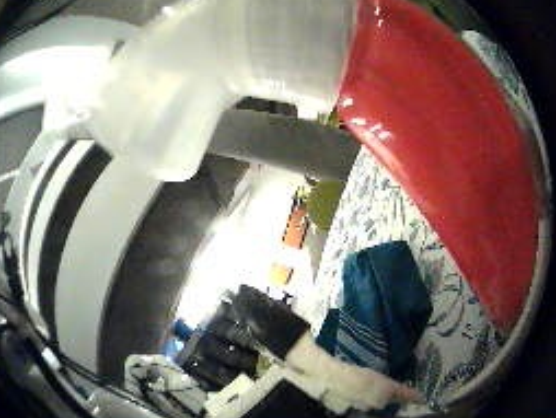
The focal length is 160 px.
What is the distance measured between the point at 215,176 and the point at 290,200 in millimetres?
3834

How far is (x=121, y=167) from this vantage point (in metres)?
1.695

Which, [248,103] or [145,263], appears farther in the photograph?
[248,103]

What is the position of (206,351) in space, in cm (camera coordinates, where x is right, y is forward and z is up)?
(-147.1, 276.6, -322.9)

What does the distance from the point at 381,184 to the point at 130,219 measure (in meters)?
2.146

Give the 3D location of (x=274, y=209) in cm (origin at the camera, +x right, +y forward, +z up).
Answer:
(-10.7, 604.5, 0.1)

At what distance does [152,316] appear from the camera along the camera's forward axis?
189.1 centimetres

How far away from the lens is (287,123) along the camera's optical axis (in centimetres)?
166.9

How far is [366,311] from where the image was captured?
201 millimetres

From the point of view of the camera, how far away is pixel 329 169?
1707mm

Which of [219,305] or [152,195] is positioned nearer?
[152,195]

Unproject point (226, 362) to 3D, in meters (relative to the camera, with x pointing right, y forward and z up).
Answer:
(-1.005, 2.730, -3.442)

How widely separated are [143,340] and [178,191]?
261.4 centimetres

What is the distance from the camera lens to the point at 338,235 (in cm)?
66.9

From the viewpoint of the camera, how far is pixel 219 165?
2.601 metres

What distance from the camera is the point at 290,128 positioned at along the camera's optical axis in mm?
1664

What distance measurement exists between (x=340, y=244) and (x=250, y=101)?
342.0cm

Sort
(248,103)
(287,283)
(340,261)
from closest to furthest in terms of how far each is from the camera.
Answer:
(340,261) → (248,103) → (287,283)

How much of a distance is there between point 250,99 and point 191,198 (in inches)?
91.54

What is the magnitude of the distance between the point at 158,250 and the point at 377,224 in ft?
7.787

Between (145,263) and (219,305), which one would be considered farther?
(219,305)

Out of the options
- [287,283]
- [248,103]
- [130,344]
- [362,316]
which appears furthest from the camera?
[287,283]

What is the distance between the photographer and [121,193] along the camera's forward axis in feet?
4.994
